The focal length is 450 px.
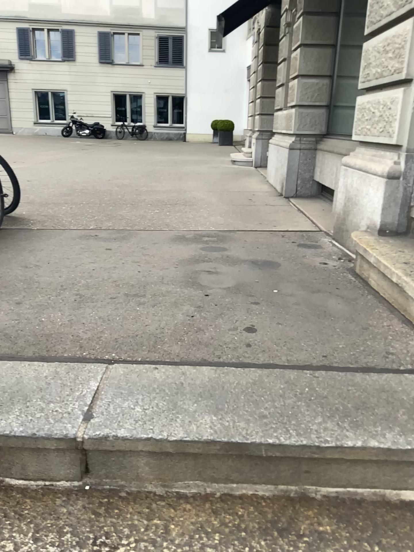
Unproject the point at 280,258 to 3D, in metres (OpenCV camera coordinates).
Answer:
(0.45, -0.07, 2.76)

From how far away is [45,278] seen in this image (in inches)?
89.1

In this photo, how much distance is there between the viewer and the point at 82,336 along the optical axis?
1.57 m

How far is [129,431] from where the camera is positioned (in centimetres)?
111

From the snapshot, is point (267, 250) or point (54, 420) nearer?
point (54, 420)

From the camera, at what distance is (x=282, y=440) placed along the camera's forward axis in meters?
1.08

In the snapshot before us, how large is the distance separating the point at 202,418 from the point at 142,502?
244 millimetres

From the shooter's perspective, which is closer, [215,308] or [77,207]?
[215,308]

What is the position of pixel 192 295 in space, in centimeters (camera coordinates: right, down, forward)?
(-6, 11, 204)

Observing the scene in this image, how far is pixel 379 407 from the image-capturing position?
1214 mm

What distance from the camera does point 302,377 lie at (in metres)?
1.36

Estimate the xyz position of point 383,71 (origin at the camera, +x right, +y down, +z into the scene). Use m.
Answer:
(1.00, -1.11, 2.54)

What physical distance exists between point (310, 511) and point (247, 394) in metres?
0.32

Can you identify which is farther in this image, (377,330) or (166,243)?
(166,243)

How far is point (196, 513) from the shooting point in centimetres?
108

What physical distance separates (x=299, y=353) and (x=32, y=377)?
84 centimetres

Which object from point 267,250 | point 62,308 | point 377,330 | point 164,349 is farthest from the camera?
point 267,250

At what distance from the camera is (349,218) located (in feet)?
9.00

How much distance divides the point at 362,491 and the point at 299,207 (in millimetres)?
4006

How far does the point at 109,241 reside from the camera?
10.6ft

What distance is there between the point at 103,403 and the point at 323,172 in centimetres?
404

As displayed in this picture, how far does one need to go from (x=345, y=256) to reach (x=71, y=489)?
214 centimetres

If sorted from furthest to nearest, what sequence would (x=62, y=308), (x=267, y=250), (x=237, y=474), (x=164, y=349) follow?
(x=267, y=250) → (x=62, y=308) → (x=164, y=349) → (x=237, y=474)
